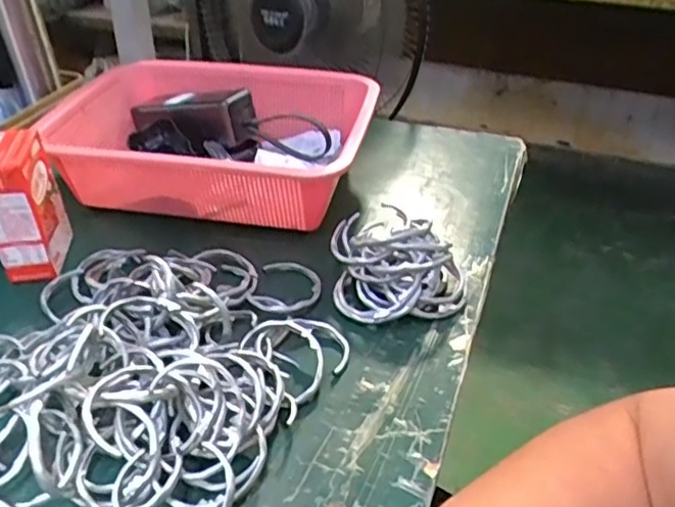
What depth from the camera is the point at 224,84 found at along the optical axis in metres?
0.698

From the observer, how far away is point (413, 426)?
402mm

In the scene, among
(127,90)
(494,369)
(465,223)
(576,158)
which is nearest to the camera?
(465,223)

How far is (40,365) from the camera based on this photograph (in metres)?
0.398

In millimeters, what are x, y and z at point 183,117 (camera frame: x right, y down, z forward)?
(-151, -134, 617)

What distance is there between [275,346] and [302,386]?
1.61 inches

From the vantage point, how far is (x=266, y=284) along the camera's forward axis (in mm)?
519

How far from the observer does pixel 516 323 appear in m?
1.464

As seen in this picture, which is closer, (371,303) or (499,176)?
(371,303)

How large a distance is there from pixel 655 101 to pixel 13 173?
172.6 centimetres

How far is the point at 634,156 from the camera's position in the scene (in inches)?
77.44

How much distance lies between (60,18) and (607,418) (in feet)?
6.337

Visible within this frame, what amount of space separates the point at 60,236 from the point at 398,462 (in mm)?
346

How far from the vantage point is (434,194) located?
618 mm

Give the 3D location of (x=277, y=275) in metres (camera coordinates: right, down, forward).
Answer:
(-0.050, 0.018, 0.523)

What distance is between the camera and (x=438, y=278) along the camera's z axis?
50.5 cm

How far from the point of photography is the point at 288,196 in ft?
1.714

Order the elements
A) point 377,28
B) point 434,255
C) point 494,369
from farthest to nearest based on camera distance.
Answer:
point 494,369, point 377,28, point 434,255

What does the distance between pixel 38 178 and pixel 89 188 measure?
0.203 ft

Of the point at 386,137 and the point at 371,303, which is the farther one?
the point at 386,137

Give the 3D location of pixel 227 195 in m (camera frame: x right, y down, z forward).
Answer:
(-0.094, -0.049, 0.536)

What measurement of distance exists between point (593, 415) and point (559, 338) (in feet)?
3.826

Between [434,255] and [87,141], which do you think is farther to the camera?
[87,141]
